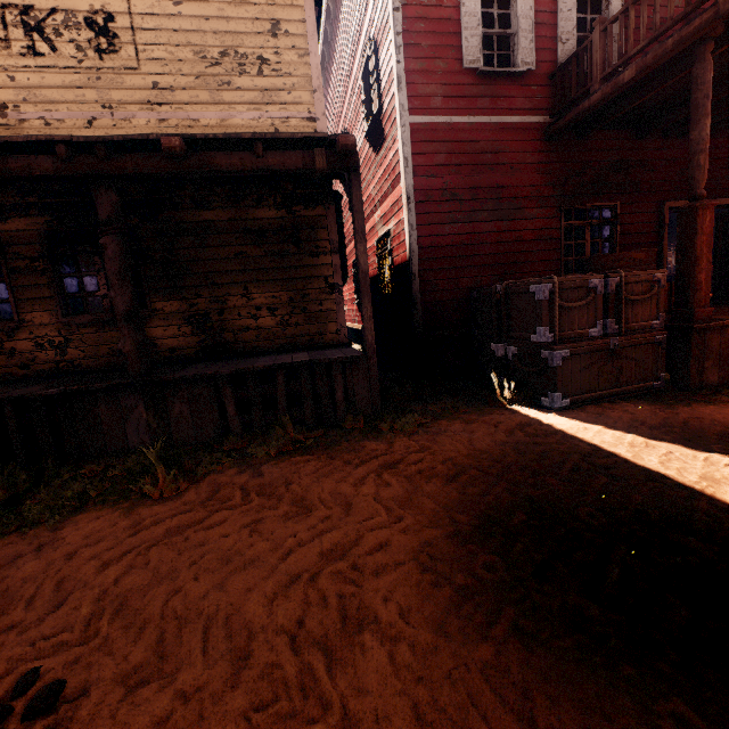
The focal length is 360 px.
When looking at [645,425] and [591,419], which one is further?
[591,419]

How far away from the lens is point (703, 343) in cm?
527

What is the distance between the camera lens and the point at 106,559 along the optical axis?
8.77 ft

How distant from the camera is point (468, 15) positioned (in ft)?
22.0

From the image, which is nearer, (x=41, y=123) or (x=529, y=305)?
(x=529, y=305)

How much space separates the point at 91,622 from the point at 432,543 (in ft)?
6.93

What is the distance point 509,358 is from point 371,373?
7.37 ft

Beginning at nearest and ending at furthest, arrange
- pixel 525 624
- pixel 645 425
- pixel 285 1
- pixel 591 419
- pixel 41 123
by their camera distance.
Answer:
pixel 525 624 < pixel 645 425 < pixel 591 419 < pixel 41 123 < pixel 285 1

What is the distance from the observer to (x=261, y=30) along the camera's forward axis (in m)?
6.06

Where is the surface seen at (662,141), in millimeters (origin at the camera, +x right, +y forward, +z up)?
(6426, 7863, 4804)

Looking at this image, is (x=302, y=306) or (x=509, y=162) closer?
(x=302, y=306)

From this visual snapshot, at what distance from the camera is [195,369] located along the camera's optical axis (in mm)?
5129

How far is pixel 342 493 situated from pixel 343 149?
12.7ft

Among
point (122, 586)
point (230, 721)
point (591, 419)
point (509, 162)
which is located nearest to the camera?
point (230, 721)

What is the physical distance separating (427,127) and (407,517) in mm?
7030

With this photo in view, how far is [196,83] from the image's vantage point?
236 inches

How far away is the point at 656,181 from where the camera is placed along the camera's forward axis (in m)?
7.97

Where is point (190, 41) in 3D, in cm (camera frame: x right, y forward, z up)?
(-281, 589, 522)

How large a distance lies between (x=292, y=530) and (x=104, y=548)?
147 centimetres

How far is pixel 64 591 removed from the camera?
7.90 ft

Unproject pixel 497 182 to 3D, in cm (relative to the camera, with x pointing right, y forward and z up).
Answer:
(265, 728, 363)

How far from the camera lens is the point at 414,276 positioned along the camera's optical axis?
23.6ft

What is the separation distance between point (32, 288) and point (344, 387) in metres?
5.41
